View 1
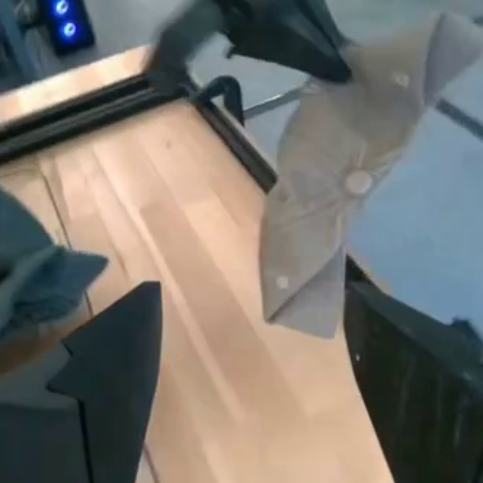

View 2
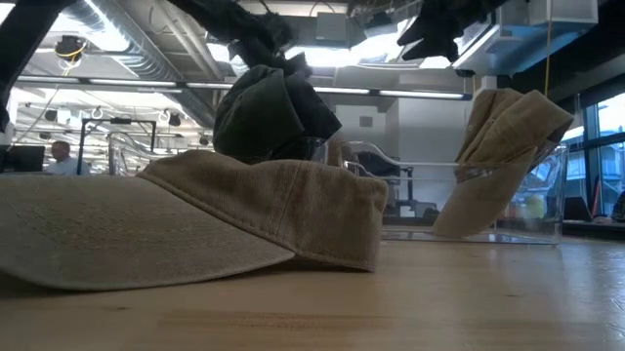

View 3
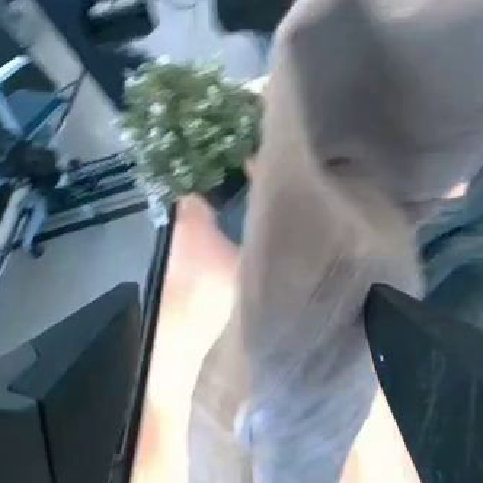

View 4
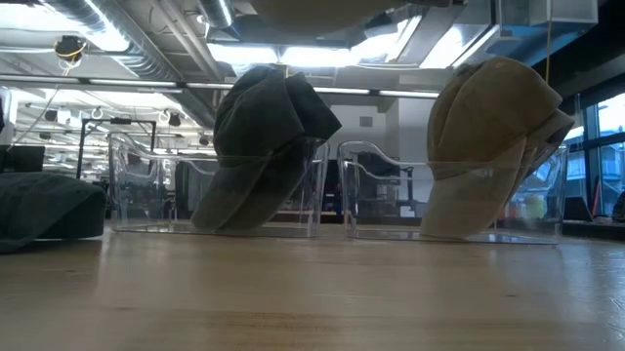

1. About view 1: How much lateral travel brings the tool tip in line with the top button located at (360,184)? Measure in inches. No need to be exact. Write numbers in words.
Three inches to the right
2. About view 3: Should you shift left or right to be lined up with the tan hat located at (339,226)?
Right
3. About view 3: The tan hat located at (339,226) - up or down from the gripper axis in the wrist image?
Up
